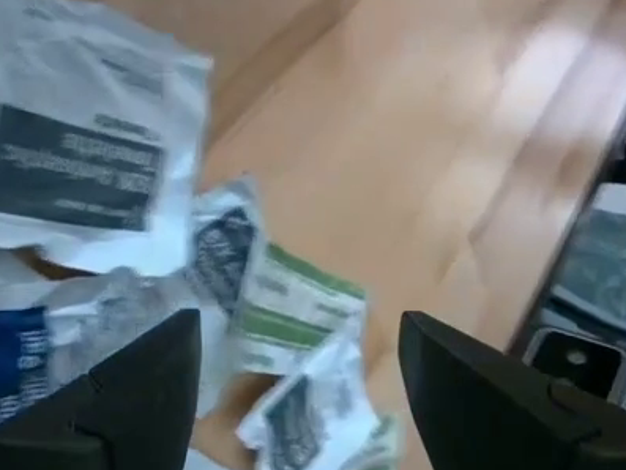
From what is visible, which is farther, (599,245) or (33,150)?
(599,245)

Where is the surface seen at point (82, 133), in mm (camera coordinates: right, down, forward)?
(-46, -20, 98)

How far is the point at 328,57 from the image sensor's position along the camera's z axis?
15.5 cm

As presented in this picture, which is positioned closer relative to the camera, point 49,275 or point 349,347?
point 49,275

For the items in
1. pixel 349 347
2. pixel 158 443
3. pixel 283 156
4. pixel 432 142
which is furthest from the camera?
pixel 432 142

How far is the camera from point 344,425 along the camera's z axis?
185 mm

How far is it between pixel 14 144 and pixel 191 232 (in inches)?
1.76

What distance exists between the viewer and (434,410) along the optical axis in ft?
0.29

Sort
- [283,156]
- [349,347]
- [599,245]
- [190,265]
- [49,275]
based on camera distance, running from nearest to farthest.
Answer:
[49,275], [190,265], [283,156], [349,347], [599,245]

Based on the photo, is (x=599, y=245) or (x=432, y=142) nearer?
(x=432, y=142)

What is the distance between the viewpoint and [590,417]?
0.07 metres

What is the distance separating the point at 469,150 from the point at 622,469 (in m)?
0.19

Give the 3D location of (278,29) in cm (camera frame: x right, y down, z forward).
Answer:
(-1.0, -5.5, 13.8)

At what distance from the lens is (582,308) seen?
1.18m

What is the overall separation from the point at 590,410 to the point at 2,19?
109 millimetres

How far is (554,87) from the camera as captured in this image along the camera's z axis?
296 mm

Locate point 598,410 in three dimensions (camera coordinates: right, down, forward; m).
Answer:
(0.035, 0.022, 0.067)

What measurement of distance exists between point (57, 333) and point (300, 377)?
8.2cm

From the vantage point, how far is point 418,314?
0.10 m

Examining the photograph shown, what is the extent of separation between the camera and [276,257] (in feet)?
0.49

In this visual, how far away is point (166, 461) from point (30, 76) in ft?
0.24

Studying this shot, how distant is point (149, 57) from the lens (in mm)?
108

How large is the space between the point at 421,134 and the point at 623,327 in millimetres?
1116
